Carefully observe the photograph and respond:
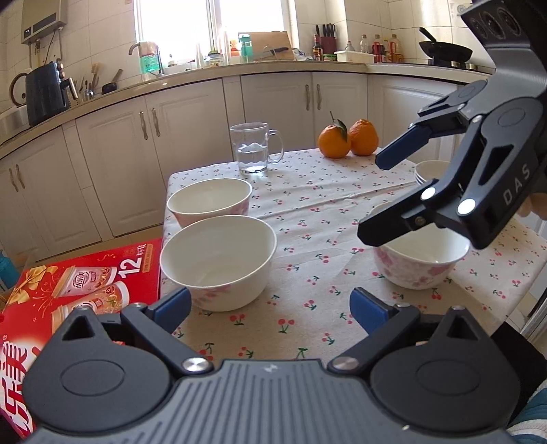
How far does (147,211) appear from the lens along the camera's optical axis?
1.226 m

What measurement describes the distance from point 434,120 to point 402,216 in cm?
10.7

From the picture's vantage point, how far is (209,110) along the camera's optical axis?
1.085 meters

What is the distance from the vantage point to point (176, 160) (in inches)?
45.27

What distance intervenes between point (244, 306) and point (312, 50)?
72.91 inches

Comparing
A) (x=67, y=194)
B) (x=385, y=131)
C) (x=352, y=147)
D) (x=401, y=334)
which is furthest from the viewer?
(x=385, y=131)

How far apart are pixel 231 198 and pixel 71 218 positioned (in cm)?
124.5

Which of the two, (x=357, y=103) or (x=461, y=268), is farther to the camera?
(x=357, y=103)

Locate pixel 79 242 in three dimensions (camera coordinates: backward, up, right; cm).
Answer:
(-115.1, -7.4, -108.6)

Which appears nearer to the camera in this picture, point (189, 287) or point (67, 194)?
point (189, 287)

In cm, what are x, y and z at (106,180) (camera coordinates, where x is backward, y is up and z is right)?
(-106.1, 24.4, -81.5)

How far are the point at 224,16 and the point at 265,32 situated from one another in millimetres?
321

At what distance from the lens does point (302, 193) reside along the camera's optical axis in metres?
0.427

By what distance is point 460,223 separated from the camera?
76 millimetres

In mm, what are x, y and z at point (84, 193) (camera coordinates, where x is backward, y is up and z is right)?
(-1043, 185, -952)

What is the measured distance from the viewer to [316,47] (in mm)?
1410

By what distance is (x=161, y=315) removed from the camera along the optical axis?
0.100 metres

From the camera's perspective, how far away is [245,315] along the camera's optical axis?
0.220 metres

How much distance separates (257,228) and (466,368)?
0.737 feet

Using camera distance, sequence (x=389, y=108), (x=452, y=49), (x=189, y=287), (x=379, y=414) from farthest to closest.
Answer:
(x=389, y=108), (x=452, y=49), (x=189, y=287), (x=379, y=414)

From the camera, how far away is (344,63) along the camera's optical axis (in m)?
1.116

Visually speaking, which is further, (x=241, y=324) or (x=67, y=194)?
(x=67, y=194)

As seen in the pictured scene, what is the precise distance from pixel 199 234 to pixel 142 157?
3.430 feet
